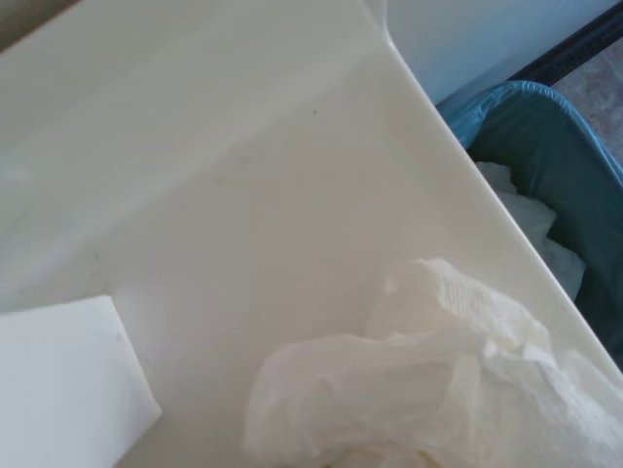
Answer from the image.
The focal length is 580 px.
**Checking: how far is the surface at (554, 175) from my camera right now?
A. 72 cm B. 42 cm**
A

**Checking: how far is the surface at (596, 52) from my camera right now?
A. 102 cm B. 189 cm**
A

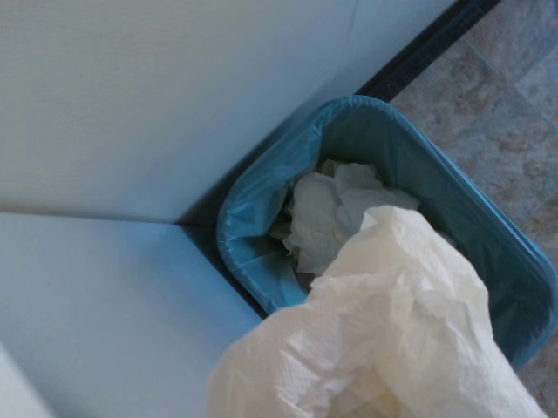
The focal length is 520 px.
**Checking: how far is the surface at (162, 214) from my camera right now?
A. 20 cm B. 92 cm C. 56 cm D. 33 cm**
C

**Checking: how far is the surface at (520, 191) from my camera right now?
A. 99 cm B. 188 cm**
A

